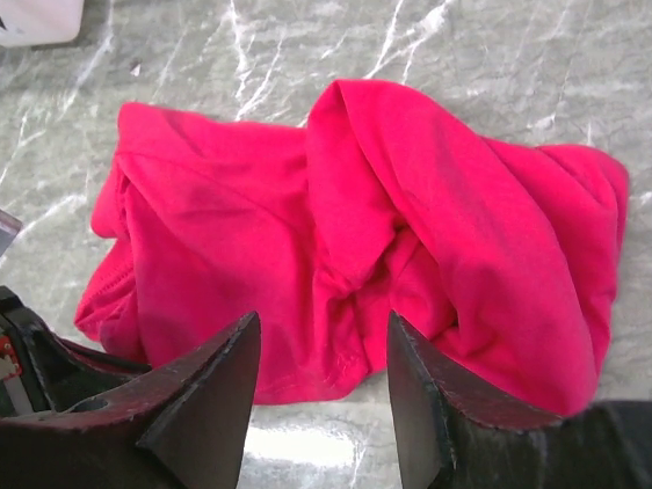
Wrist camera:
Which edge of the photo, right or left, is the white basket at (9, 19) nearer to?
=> left
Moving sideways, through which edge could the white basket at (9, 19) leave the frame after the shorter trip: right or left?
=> left
